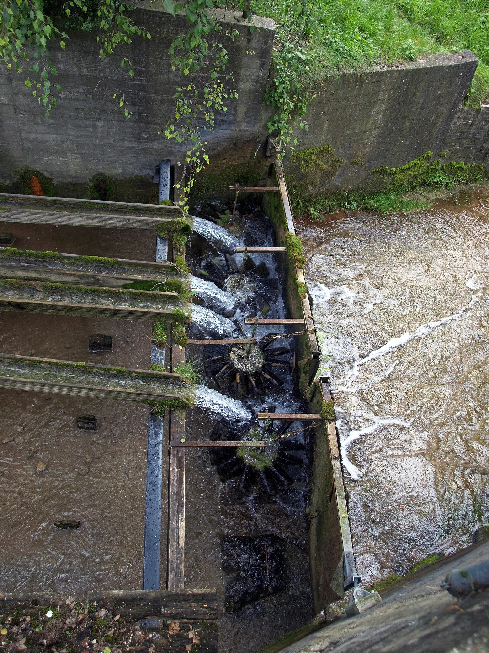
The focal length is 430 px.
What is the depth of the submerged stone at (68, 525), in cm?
547.3
